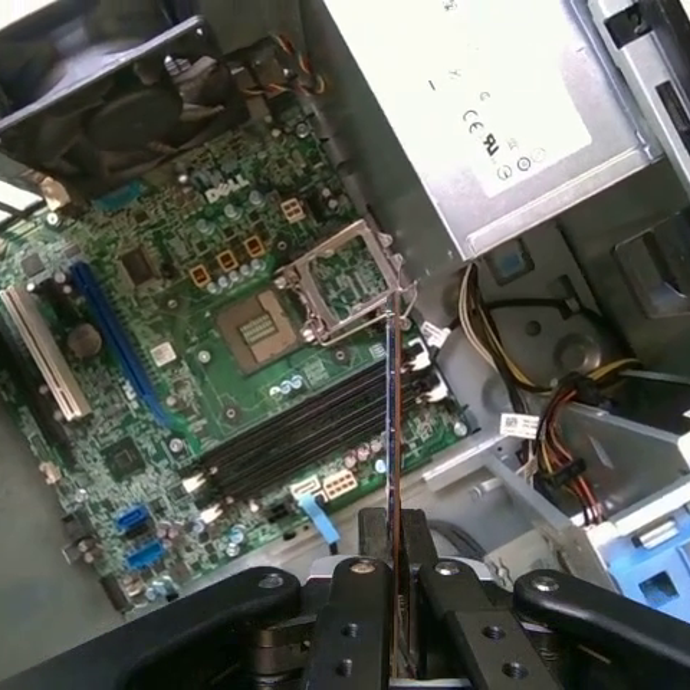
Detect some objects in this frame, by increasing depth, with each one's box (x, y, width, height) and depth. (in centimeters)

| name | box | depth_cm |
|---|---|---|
| multicolored cable bundle | [243, 33, 85, 63] | 28.5 |
| white expansion slot | [0, 286, 92, 135] | 33.1 |
| blue expansion slot | [70, 262, 101, 165] | 33.6 |
| blue expansion slot | [115, 505, 35, 27] | 34.2 |
| black memory slot | [213, 381, 211, 118] | 34.2 |
| blue expansion slot | [126, 539, 38, 30] | 34.6 |

